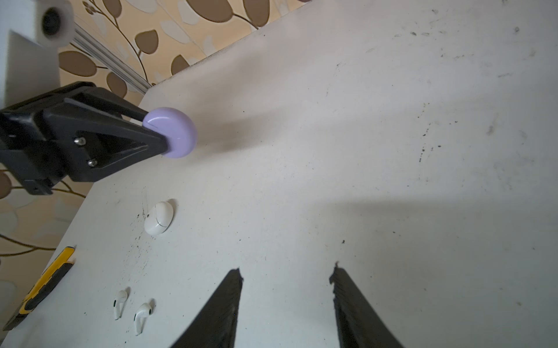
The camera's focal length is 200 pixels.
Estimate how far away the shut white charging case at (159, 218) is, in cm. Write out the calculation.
True span ~ 3.9 cm
Opposite edges: (149, 212), (169, 225)
Apparent span = sqrt((169 - 149)**2 + (225 - 212)**2) = 24 px
Depth = focal length * true span / apparent span = 200 * 3.9 / 24 = 32.5 cm
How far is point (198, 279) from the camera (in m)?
0.240
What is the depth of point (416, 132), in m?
0.195
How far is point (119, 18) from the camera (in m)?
0.547
